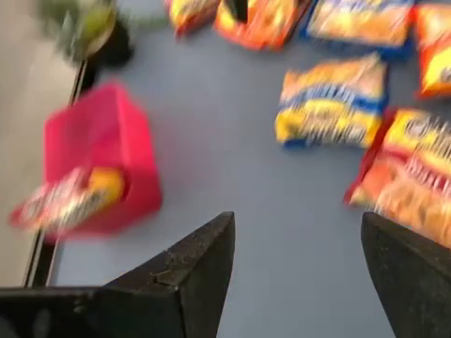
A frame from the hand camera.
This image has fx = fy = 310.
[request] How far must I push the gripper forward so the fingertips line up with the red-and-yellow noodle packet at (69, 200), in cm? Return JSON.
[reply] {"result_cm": 18.7}
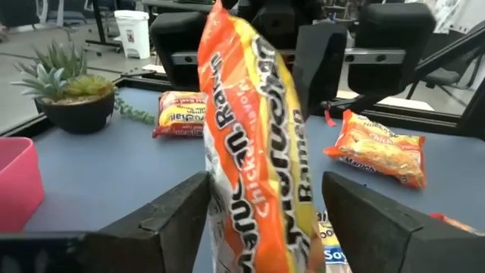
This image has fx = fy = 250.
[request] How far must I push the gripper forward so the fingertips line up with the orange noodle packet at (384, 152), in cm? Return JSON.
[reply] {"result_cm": 21.3}
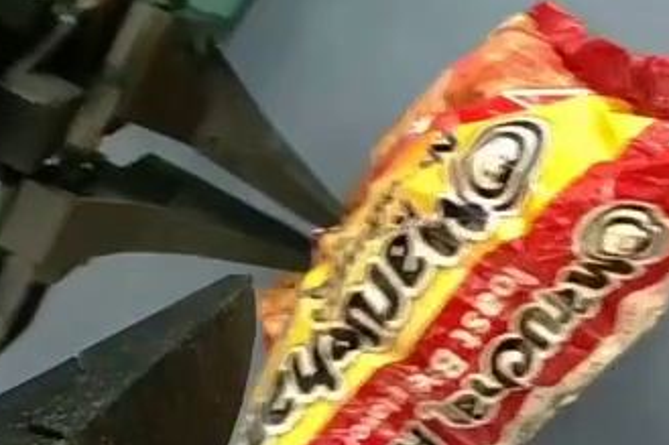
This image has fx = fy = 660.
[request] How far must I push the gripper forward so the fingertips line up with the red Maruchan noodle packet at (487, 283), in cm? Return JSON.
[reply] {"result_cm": 2.0}
